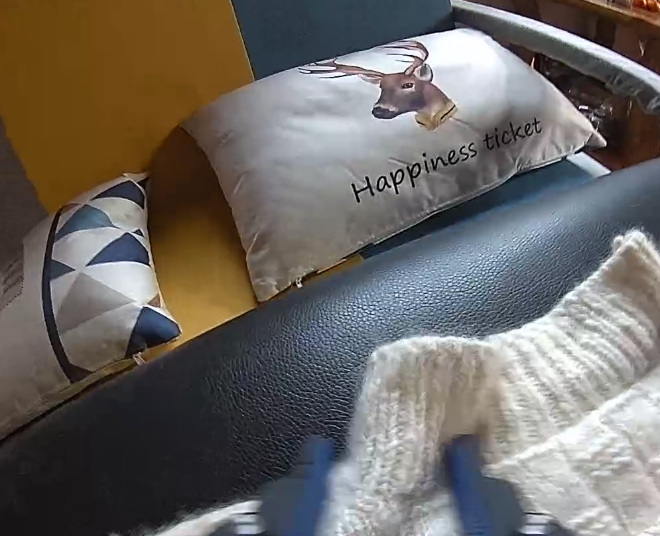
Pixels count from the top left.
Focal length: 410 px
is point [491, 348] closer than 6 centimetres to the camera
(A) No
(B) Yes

A

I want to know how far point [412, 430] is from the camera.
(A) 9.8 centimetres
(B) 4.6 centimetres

A

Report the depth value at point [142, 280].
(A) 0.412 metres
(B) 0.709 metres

A

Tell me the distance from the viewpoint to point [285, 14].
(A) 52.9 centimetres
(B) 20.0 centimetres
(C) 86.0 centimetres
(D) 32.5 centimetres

A

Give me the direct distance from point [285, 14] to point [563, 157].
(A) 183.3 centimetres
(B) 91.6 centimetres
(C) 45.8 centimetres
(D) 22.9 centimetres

C

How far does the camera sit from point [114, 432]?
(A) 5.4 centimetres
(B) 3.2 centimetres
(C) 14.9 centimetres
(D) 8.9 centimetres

C

